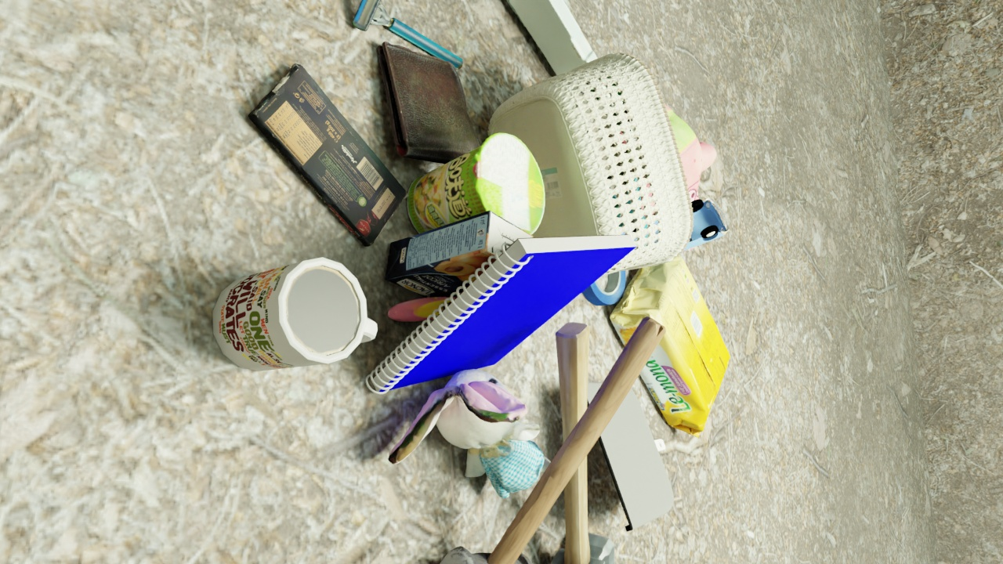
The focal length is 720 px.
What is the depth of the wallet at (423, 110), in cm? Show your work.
Opposite edges: (420, 52), (442, 163)
Actual size ≈ 11.3 cm
Apparent size = √((442 − 420)² + (163 − 52)²) = 113 px
Distance from the camera = focal length × actual size / apparent size = 720 × 11.3 / 113 = 72.0 cm
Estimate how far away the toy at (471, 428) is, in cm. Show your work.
Opposite edges: (423, 404), (537, 481)
Actual size ≈ 13.2 cm
Apparent size = √((537 − 423)² + (481 − 404)²) = 138 px
Distance from the camera = focal length × actual size / apparent size = 720 × 13.2 / 138 = 68.9 cm
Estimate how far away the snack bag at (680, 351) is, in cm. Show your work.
Opposite edges: (634, 273), (708, 415)
Actual size ≈ 22.7 cm
Apparent size = √((708 − 634)² + (415 − 273)²) = 160 px
Distance from the camera = focal length × actual size / apparent size = 720 × 22.7 / 160 = 102.2 cm
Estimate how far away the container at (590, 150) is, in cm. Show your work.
Opposite edges: (559, 74), (635, 269)
Actual size ≈ 23.1 cm
Apparent size = √((635 − 559)² + (269 − 74)²) = 209 px
Distance from the camera = focal length × actual size / apparent size = 720 × 23.1 / 209 = 79.6 cm
